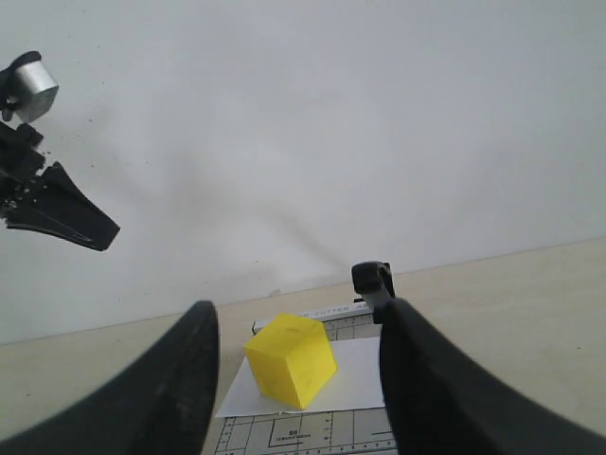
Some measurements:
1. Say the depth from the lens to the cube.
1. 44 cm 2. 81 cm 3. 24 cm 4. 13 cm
1
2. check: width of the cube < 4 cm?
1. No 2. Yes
1
